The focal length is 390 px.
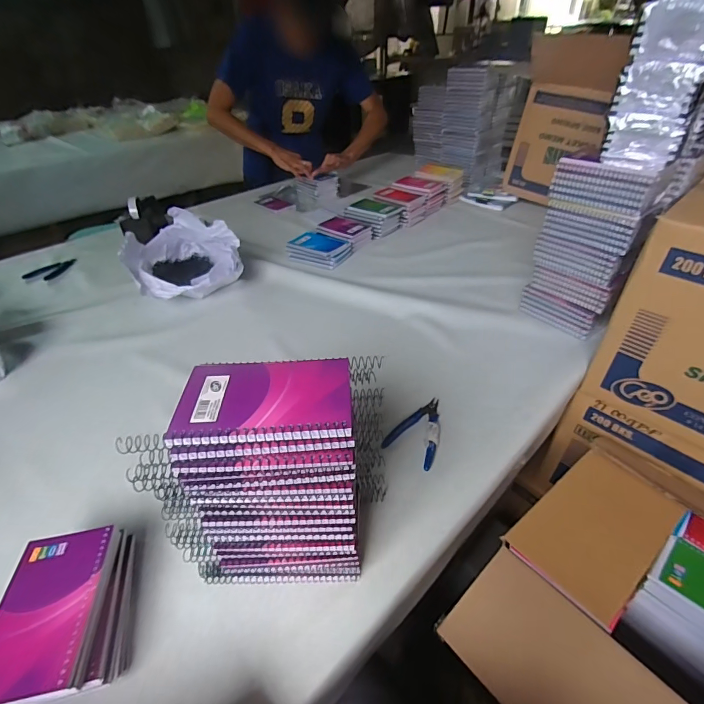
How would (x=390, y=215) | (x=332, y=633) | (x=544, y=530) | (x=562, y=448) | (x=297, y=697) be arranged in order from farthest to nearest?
(x=390, y=215)
(x=562, y=448)
(x=544, y=530)
(x=332, y=633)
(x=297, y=697)

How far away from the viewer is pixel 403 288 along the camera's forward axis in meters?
0.864

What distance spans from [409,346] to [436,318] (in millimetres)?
103

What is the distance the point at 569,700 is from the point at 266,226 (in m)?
1.152

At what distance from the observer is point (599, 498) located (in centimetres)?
55.9

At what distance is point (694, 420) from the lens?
549mm

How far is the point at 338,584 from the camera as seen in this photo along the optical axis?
39.3 cm

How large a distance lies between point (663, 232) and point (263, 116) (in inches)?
53.29

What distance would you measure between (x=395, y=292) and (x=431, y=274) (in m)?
0.129

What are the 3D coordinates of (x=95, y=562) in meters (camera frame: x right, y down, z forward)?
(-0.237, 0.194, 0.360)

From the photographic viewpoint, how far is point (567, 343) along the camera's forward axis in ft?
2.219

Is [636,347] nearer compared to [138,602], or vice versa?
[138,602]

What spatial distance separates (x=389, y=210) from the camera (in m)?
1.048

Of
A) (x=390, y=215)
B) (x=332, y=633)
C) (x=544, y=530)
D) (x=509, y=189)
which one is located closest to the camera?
(x=332, y=633)

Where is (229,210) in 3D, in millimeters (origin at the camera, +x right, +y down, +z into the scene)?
(-390, -449, 1238)

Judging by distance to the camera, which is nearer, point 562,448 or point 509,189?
point 562,448

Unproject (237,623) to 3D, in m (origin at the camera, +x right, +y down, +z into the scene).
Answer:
(-0.109, 0.260, 0.372)

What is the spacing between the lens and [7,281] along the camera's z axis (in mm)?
899

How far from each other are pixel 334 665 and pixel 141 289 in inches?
28.20

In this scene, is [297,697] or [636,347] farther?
[636,347]

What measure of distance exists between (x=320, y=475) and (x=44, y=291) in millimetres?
943

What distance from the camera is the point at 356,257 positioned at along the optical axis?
0.989m

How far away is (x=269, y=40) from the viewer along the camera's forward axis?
4.072 ft
